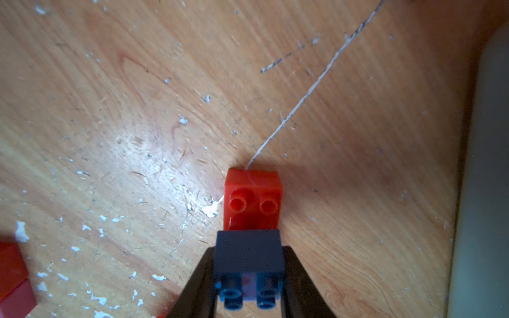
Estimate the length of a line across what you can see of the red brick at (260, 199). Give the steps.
True span ≈ 3.0 cm
Edges: (224, 198), (281, 201)
Span in pixels = √((281 − 224)² + (201 − 198)²) = 57 px
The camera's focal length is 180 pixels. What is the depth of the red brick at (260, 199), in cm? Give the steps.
Distance = focal length × true span / span in pixels = 180 × 3.0 / 57 = 9.5 cm
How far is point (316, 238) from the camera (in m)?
0.13
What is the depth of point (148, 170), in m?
0.11
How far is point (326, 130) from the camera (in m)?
0.10
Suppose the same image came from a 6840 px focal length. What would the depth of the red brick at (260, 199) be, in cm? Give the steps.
Distance = focal length × true span / span in pixels = 6840 × 3.0 / 57 = 360.0 cm
